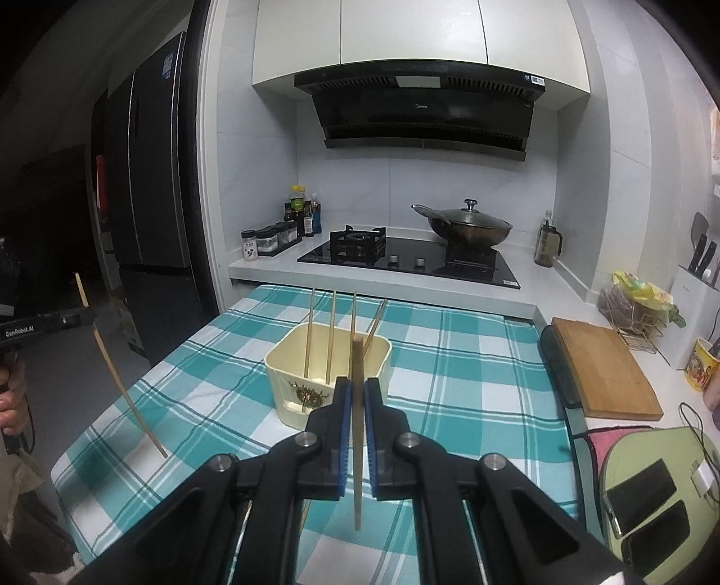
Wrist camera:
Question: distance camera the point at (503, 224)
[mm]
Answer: Approximately 823 millimetres.

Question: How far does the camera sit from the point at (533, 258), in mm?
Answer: Approximately 1046 millimetres.

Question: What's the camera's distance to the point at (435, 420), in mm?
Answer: Approximately 416 millimetres.

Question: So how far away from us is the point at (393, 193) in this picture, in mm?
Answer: Approximately 1199 millimetres.

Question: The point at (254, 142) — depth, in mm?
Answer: Approximately 912 millimetres.

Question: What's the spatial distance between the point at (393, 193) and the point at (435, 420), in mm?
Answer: Approximately 1072 millimetres.

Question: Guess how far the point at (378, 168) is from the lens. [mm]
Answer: Approximately 1163 millimetres.

